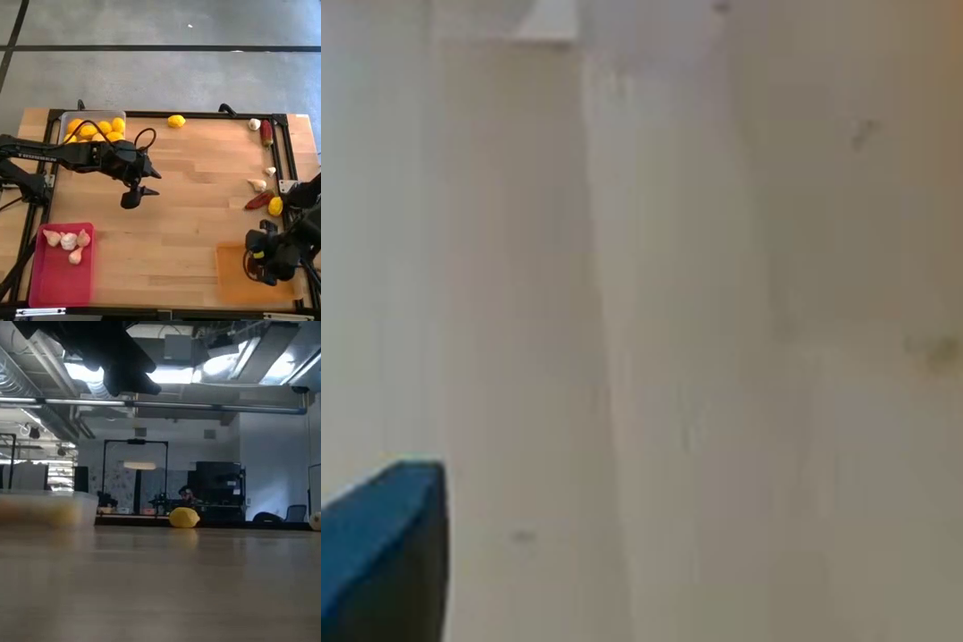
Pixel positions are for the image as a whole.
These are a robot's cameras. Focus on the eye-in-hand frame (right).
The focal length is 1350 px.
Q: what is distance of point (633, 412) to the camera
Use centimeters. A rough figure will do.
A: about 34 cm
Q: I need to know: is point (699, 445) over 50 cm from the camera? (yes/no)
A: no
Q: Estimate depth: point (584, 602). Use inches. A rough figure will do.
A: about 12 in
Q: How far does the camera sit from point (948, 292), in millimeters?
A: about 371 mm
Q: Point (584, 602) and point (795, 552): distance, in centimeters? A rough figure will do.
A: about 5 cm
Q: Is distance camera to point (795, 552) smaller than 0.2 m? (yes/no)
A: no
